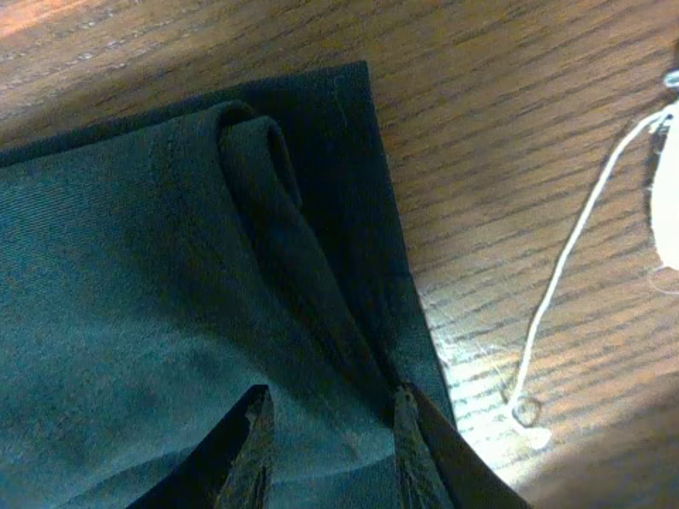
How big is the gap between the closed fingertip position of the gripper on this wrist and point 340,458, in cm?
2.6

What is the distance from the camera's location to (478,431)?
12.1cm

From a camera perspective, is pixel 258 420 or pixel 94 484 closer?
pixel 258 420

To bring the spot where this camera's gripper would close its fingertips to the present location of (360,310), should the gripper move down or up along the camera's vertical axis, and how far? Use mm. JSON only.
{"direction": "up", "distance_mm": 21}

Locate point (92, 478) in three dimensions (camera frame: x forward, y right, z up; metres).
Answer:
(0.121, -0.066, -0.060)

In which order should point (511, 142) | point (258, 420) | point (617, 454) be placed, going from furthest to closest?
1. point (617, 454)
2. point (511, 142)
3. point (258, 420)

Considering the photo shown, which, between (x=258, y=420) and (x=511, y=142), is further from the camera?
(x=511, y=142)

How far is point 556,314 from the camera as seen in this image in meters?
0.11

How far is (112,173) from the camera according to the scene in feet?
0.33

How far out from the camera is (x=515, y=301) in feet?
0.36

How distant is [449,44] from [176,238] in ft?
0.24

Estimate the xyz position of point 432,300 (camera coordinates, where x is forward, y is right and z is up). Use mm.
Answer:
(111, 22, -11)

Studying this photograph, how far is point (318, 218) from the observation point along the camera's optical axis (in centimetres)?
10.4

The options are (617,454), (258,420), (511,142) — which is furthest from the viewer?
(617,454)

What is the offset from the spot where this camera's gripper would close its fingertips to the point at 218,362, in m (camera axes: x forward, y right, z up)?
(0.014, -0.027, 0.009)

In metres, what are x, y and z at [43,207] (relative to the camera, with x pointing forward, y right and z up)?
(0.101, -0.066, 0.011)

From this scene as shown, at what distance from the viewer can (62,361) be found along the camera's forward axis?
0.366 ft

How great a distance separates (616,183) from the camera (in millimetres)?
102

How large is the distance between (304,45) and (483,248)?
0.06 meters

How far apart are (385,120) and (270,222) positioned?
0.03 m

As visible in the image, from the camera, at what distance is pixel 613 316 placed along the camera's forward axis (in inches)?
4.36

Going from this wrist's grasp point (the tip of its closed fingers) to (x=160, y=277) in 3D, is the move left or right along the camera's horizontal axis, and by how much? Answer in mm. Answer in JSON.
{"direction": "left", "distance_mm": 39}

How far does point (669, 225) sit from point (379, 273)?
0.213 feet

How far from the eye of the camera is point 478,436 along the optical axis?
0.12m

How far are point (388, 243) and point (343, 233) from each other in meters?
0.01
